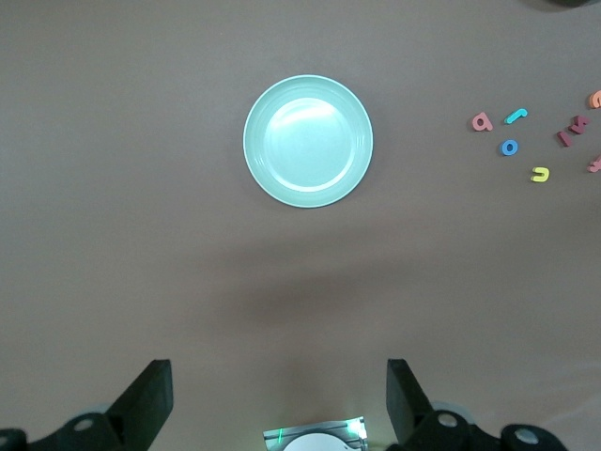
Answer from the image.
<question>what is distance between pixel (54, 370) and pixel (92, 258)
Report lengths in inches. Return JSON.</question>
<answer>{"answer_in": 9}</answer>
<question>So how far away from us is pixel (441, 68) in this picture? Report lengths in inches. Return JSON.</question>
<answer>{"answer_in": 22}</answer>
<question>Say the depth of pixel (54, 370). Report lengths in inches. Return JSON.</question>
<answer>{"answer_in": 26}</answer>
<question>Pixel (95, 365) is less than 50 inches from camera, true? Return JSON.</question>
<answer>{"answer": true}</answer>
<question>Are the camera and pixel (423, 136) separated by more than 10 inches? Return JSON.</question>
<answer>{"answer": true}</answer>
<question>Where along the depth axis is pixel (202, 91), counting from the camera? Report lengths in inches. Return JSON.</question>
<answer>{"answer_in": 22}</answer>
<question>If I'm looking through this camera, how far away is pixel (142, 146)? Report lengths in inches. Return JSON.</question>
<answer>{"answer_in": 23}</answer>
